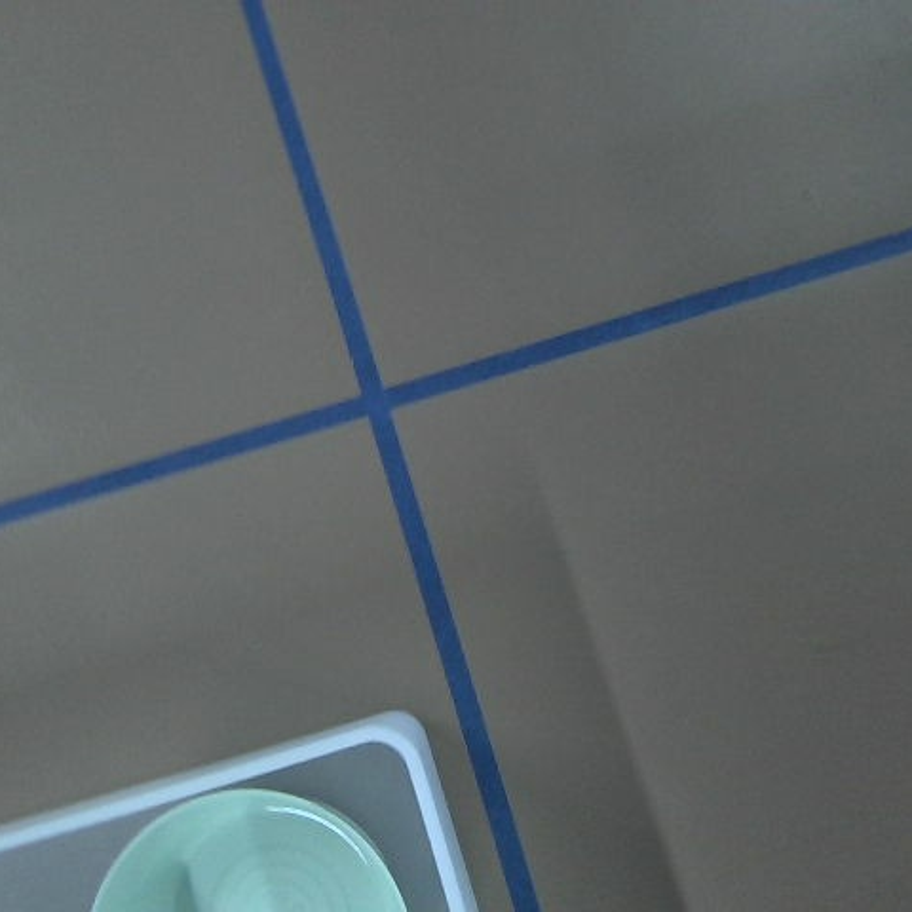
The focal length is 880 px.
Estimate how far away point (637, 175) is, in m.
0.387
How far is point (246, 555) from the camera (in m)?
0.378
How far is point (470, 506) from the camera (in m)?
0.373
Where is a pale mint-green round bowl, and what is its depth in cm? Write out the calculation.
Location: (244, 850)
Edge pixels: (124, 850), (375, 850)
Span in the image = 375 - 124 = 251 px
Physical span ≈ 10.0 cm
Depth = focal length · physical span / span in the image = 880 · 10.0 / 251 = 35.1 cm
